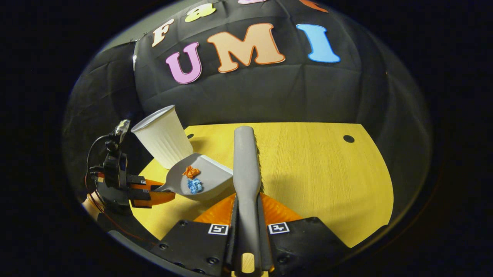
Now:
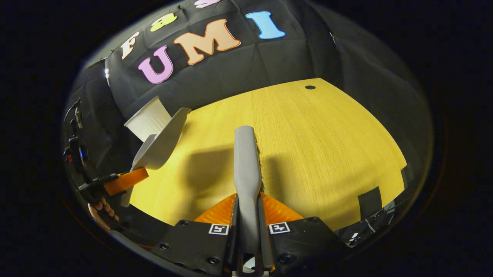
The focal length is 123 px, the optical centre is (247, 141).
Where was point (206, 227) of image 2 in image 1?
on the gripper
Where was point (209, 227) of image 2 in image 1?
on the gripper
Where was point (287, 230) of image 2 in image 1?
on the gripper
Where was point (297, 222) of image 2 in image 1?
on the gripper
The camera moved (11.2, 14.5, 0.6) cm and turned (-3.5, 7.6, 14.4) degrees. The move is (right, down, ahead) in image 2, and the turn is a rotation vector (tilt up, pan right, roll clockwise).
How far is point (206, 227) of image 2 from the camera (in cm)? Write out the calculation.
In image 1: it moves with the camera, so can't triangulate
Estimated depth ≈ 6.4 cm
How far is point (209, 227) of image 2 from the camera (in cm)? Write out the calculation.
In image 1: it moves with the camera, so can't triangulate
Estimated depth ≈ 6.4 cm
